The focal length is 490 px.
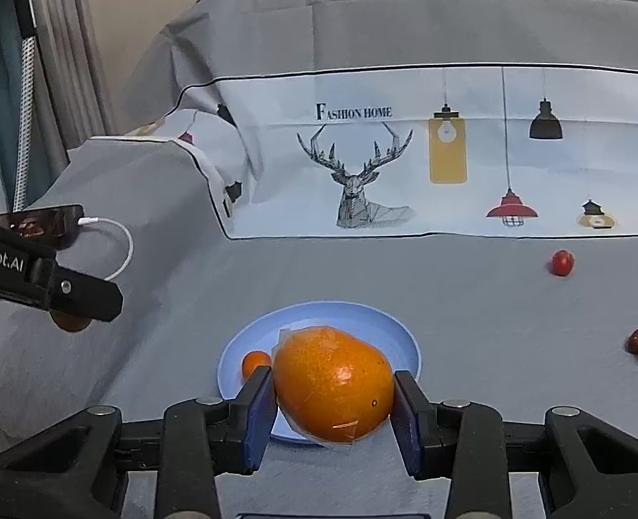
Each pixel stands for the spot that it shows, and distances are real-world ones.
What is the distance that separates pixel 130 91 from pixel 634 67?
939 millimetres

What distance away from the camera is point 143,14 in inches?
39.87

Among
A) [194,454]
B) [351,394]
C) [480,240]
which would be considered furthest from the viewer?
[480,240]

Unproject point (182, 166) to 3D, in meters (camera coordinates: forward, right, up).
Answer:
(0.677, -0.193, 0.131)

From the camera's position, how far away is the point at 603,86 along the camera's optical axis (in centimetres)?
67.0

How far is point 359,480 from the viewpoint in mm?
371

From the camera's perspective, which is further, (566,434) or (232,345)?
(232,345)

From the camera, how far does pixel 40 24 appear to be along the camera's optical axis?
774 millimetres

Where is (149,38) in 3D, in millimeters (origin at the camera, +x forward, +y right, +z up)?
(1039, -401, 518)

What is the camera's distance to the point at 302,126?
2.641 feet

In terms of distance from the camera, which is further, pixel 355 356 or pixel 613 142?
pixel 613 142

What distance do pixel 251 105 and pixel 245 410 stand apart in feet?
2.506

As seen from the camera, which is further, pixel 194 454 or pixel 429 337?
pixel 429 337

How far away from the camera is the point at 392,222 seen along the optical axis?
74.0 cm

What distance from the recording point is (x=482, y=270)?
610mm

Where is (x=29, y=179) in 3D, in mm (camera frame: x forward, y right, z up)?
(913, -614, 170)

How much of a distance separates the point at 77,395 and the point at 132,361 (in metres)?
0.096

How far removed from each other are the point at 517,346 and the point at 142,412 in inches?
15.35

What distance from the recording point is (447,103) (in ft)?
2.471

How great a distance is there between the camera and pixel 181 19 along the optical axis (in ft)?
2.695

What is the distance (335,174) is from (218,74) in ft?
0.888

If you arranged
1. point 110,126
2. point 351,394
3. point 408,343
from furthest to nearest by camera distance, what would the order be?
point 110,126 → point 408,343 → point 351,394

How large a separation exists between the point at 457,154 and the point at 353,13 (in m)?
0.292
